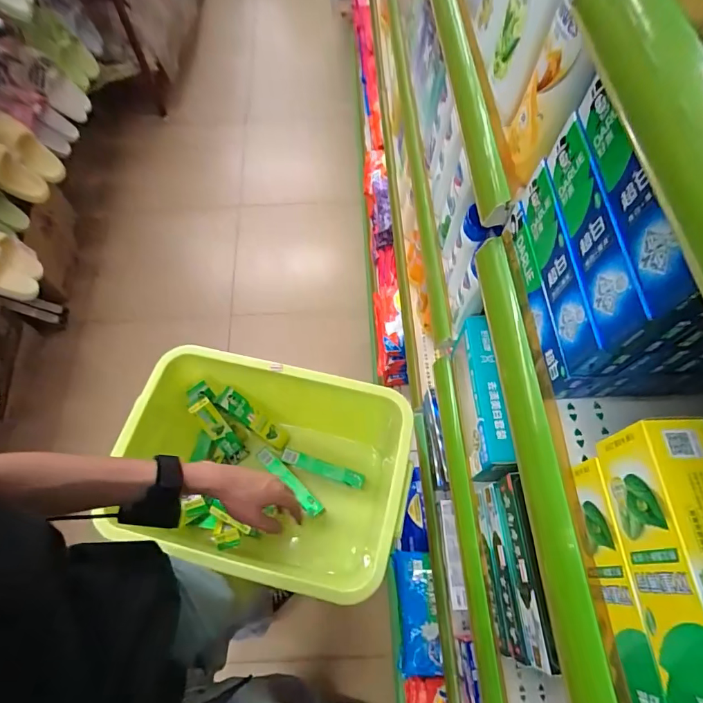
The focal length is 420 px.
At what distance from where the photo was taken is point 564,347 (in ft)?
1.20

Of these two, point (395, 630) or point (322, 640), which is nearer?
point (395, 630)

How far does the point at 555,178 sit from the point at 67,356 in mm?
1837

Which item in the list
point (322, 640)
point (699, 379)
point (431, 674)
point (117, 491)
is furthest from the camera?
point (322, 640)

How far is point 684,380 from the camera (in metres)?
0.37

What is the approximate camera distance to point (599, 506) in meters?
0.31

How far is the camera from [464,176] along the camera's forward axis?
662 mm

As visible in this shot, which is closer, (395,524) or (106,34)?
(395,524)

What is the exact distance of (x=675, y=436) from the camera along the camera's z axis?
0.864ft

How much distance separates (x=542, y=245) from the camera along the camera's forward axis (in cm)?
40.7

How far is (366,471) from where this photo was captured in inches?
38.10

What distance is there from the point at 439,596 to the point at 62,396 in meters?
1.55

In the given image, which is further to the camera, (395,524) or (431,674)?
(431,674)

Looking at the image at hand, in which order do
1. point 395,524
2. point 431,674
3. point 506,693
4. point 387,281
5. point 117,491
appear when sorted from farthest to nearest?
1. point 387,281
2. point 431,674
3. point 395,524
4. point 506,693
5. point 117,491

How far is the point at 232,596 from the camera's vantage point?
613mm

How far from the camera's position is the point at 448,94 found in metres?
0.76

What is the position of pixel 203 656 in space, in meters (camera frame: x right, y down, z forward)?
(-0.177, 0.364, 0.466)

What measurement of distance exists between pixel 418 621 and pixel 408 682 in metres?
0.16

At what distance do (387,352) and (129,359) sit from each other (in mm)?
1131

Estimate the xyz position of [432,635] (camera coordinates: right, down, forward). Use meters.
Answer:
(0.188, 0.664, 0.928)

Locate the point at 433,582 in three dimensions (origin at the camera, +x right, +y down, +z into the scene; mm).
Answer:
(199, 563, 980)

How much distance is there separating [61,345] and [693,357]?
1.94 metres

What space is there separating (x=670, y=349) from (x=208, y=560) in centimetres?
65.7
